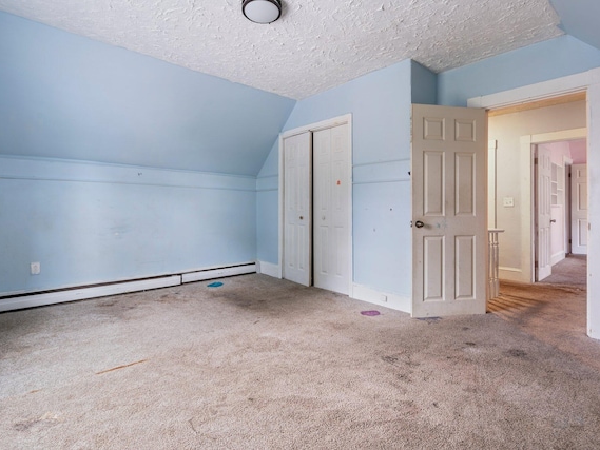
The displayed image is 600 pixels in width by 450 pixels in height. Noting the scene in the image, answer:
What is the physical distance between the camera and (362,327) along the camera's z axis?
2967mm

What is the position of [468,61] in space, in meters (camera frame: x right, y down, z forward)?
(1.79, -1.74, 3.41)

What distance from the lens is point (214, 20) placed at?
259 centimetres

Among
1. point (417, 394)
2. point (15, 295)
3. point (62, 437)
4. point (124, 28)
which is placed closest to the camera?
point (62, 437)

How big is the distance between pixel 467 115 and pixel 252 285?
3.43 meters

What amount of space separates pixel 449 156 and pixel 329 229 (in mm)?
1738

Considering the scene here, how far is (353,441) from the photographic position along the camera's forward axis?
1.49 meters

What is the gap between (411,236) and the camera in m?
3.28

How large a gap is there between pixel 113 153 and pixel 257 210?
7.82 feet

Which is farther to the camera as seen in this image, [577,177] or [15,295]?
[577,177]

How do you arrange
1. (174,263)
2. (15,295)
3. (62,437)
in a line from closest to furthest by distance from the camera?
(62,437)
(15,295)
(174,263)

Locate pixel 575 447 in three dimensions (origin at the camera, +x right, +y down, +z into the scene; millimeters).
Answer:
(1249, 1011, 1462)

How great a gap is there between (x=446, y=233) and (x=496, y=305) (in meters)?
1.17

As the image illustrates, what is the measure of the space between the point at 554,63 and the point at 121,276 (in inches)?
210

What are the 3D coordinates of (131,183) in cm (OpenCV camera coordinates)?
(-231, -56, 428)

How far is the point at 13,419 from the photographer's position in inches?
63.8

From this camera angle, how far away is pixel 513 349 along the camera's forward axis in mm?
2491

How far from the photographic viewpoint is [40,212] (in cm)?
361

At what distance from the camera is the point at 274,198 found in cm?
524

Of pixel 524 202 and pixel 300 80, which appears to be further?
pixel 524 202

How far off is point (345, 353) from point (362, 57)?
2870mm

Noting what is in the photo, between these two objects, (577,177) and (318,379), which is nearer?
(318,379)

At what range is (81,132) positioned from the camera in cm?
360
